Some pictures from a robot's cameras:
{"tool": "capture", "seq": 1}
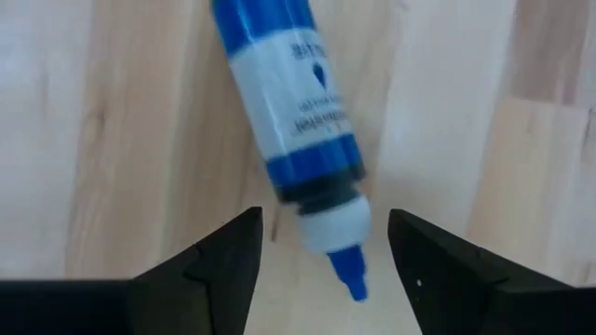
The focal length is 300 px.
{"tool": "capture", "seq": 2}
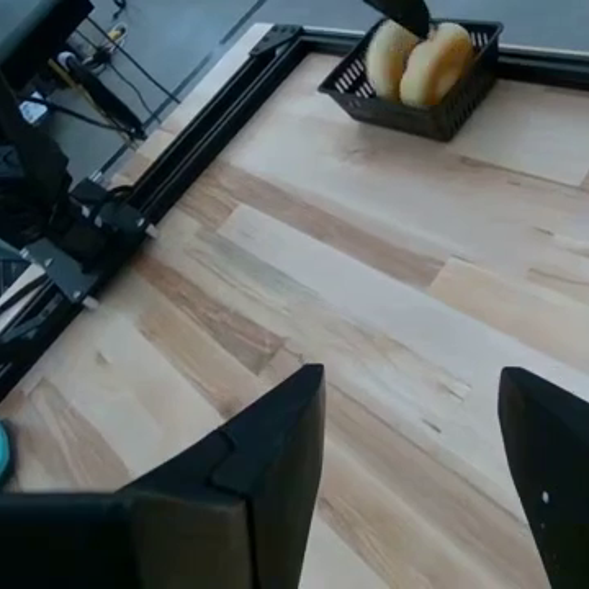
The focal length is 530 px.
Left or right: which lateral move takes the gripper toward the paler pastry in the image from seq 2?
right

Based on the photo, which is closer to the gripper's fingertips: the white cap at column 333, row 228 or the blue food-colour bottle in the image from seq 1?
white cap

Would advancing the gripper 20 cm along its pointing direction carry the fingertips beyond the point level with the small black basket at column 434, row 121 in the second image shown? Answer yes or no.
No

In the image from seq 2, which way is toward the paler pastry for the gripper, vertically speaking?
up

